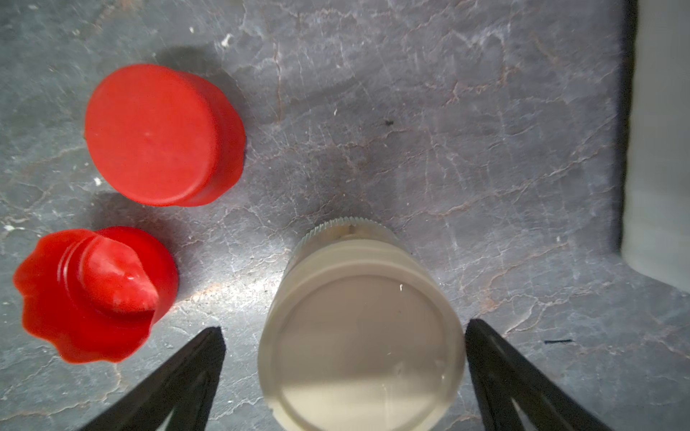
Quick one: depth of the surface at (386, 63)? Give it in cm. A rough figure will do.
Around 14 centimetres
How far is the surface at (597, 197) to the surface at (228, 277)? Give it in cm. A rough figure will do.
Around 26 centimetres
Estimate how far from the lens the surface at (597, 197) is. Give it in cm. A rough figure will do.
Around 16 centimetres
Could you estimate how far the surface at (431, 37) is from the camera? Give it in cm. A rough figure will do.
Around 14 centimetres
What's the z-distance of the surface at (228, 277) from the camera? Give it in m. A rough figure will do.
Around 0.16 metres
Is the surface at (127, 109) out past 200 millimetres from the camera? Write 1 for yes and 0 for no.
0
